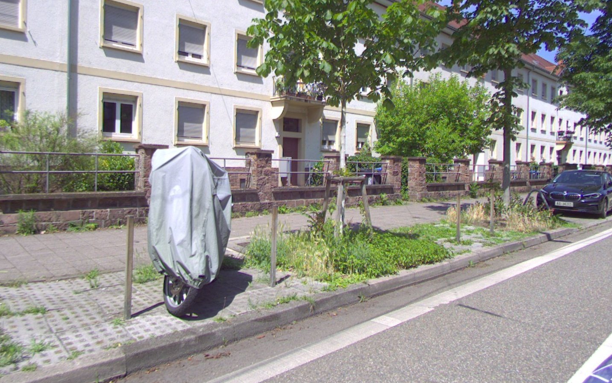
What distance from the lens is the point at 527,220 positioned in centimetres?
1041

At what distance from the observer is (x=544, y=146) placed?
44.4 meters

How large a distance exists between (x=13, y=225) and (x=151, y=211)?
4395mm

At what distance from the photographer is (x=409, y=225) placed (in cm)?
1021

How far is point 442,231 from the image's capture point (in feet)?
30.6

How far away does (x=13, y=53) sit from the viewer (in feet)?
37.1

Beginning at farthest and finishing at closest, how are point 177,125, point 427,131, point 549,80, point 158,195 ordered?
1. point 549,80
2. point 427,131
3. point 177,125
4. point 158,195

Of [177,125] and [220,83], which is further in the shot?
[220,83]

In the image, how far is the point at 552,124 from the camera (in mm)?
45142

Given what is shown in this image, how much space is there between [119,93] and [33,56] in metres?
2.76

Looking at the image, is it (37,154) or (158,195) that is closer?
(158,195)

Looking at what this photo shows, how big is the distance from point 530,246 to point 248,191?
5.99 metres

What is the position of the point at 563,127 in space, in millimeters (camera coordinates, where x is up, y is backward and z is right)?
(6701, -48254, 27232)

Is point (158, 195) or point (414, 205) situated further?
point (414, 205)

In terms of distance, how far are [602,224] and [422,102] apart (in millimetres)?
11109

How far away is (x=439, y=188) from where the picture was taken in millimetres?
16902

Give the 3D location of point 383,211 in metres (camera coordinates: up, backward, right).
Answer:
(-0.52, -12.16, 2.11)

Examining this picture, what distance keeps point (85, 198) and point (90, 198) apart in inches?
4.9

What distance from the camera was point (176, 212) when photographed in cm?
391

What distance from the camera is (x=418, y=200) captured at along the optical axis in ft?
52.2

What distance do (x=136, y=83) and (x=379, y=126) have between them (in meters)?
13.4

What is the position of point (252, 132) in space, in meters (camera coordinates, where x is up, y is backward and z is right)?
(2.44, -18.02, -2.33)

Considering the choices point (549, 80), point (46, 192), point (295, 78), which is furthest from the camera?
point (549, 80)
